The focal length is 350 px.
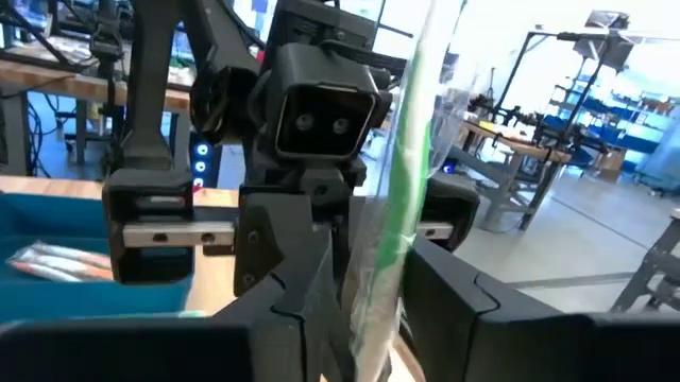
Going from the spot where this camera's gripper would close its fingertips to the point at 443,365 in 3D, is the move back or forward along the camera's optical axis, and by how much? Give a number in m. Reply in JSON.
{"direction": "back", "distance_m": 0.036}

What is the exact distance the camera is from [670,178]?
4.906 m

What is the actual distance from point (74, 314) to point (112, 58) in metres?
1.267

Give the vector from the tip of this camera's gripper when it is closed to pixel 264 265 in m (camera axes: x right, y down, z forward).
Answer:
(-0.044, 0.017, 0.048)

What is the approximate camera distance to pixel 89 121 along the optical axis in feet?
8.032

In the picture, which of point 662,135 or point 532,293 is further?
point 662,135

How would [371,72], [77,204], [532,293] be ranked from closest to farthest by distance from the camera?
[371,72]
[77,204]
[532,293]

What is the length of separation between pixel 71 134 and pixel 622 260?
4793mm

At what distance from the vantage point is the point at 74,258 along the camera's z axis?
1.488 ft

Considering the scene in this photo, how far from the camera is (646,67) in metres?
4.519

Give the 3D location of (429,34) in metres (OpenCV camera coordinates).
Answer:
(0.023, -0.039, 0.088)

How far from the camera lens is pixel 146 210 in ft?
0.510

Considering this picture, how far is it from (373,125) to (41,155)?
2908 millimetres

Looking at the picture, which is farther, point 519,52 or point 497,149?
point 519,52

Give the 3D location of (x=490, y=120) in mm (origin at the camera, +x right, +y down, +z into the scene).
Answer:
(1666, -745, 3775)

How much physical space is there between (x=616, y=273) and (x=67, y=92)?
12.952 feet

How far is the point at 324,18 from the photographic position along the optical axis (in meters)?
0.198

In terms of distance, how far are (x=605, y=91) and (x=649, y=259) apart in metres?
3.360

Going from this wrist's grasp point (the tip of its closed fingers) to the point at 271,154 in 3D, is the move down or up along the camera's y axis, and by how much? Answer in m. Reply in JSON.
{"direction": "up", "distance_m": 0.036}

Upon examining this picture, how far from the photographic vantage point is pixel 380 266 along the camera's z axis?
0.314 feet

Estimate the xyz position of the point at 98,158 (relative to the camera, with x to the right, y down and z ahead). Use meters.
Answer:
(-1.705, -0.211, 2.437)

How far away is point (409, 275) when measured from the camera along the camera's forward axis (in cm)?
9.2

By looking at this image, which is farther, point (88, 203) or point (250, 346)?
point (88, 203)

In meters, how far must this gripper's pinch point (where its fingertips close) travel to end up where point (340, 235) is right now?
0.064

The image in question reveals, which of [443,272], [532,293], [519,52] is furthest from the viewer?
[519,52]

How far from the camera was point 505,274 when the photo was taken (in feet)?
8.206

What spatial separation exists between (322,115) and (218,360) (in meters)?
0.140
